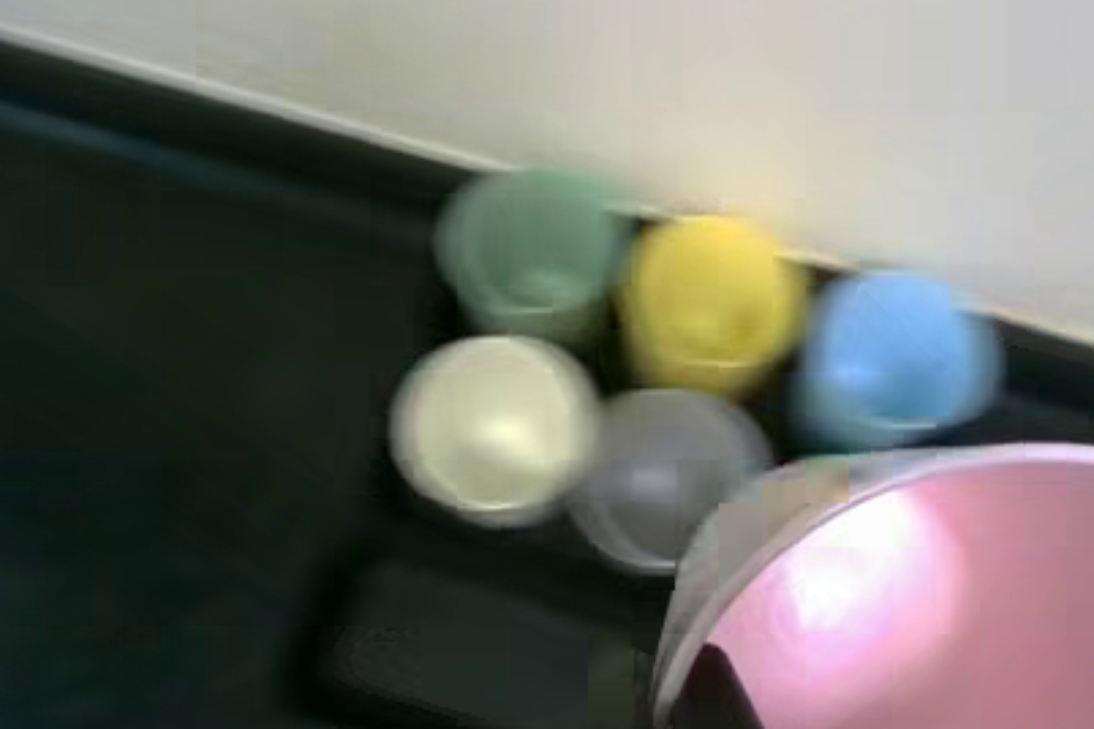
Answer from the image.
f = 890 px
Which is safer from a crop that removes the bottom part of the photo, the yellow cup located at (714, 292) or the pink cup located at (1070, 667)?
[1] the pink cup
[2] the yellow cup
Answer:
[2] the yellow cup
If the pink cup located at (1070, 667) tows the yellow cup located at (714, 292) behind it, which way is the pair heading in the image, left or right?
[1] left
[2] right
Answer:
[2] right
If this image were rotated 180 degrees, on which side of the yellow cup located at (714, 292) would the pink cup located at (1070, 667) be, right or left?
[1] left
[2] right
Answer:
[1] left
